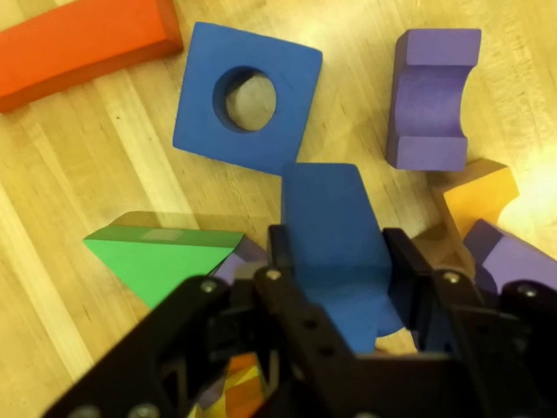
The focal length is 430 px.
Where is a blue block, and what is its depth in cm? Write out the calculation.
Location: (231, 54)
Edges: (228, 162), (260, 35)
Span in pixels = sqrt((260 - 228)^2 + (162 - 35)^2) = 131 px
True span ≈ 7.4 cm
Distance from the camera = focal length * true span / span in pixels = 430 * 7.4 / 131 = 24.3 cm
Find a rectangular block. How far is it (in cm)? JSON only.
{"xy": [94, 36], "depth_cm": 25.2}
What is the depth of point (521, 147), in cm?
26.4
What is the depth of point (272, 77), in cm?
24.2
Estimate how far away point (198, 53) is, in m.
0.24
